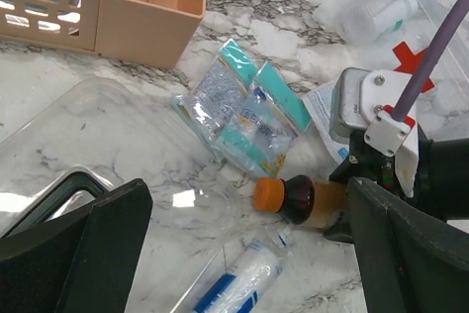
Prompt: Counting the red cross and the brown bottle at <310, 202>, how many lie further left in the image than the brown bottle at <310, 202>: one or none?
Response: None

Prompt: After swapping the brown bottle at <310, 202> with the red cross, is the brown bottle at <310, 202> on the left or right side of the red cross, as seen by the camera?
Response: Right

